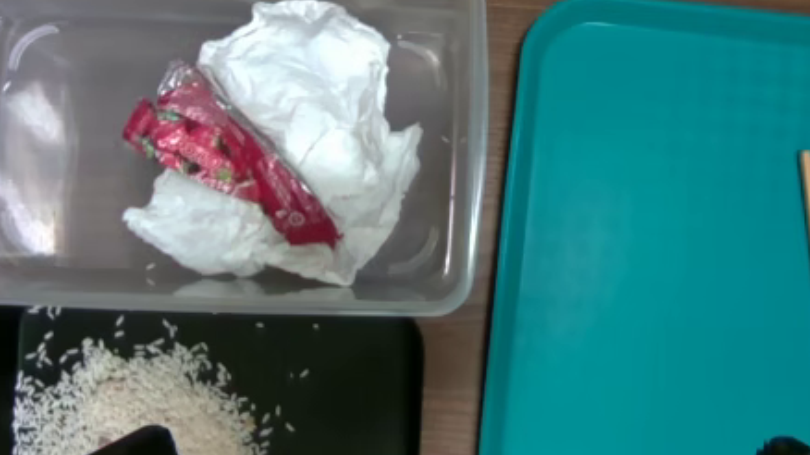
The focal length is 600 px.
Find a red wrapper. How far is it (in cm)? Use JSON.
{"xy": [185, 132], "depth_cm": 34.6}
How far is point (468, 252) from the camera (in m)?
0.288
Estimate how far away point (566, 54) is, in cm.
39.5
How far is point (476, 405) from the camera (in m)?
0.390
